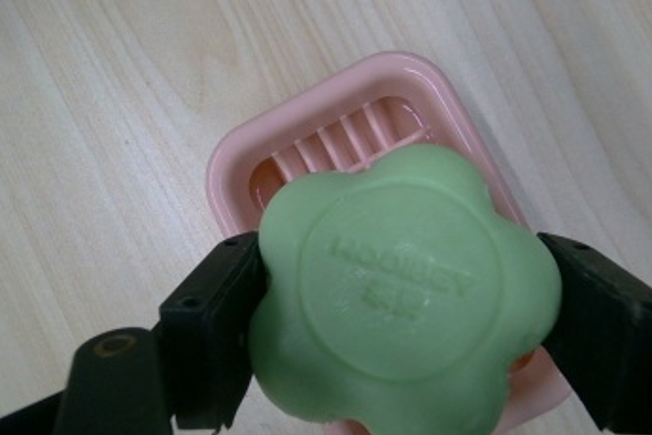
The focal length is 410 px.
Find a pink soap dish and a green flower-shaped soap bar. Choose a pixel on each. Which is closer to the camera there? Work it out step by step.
Pink soap dish: at (384, 106), depth ≈ 13.8 cm
Green flower-shaped soap bar: at (411, 301), depth ≈ 7.2 cm
Compare the depths: 7.2 < 13.8
Answer: green flower-shaped soap bar
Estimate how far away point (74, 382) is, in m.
0.06
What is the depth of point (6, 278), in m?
0.17
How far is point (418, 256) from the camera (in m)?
0.07
